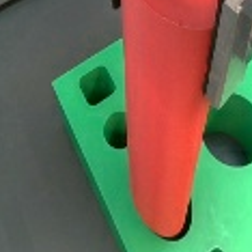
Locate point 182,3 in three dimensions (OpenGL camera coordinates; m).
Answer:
(0.020, 0.033, -0.120)

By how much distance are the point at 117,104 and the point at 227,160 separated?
0.11 metres

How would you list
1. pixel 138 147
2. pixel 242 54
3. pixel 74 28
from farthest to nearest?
1. pixel 74 28
2. pixel 138 147
3. pixel 242 54

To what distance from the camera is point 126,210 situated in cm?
24.6

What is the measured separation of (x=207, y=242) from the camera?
0.768 feet

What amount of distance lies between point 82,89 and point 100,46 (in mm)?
78

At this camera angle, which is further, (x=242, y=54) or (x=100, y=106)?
(x=100, y=106)

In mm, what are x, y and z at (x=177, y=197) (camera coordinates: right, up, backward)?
(31, -32, -201)

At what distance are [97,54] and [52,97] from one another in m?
0.07

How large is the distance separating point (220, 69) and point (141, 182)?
95 millimetres

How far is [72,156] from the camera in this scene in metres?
0.32

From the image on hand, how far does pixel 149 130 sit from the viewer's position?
0.534 feet

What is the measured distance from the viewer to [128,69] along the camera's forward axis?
0.15 meters

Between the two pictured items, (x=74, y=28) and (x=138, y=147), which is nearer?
(x=138, y=147)

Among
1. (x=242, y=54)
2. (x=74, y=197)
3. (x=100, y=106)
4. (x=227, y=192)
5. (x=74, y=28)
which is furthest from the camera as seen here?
(x=74, y=28)

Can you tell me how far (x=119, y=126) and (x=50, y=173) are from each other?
7.3cm

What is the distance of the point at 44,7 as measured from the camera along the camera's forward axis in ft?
1.30

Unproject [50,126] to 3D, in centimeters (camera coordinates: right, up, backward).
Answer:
(-7.3, 0.0, -33.4)

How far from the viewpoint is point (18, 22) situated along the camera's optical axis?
0.39 metres

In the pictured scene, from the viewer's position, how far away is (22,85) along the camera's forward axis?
0.35 metres

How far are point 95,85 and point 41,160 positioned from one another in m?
0.07

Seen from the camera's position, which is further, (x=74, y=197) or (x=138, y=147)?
(x=74, y=197)

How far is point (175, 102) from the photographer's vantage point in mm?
143
